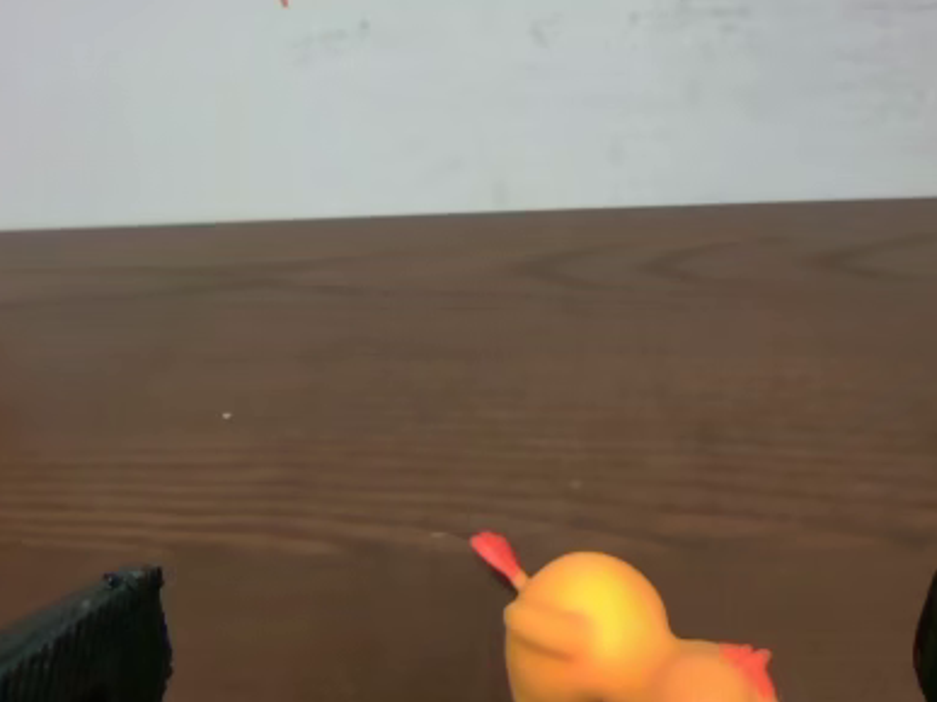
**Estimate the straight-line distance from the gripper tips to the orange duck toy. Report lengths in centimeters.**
around 14.8 cm

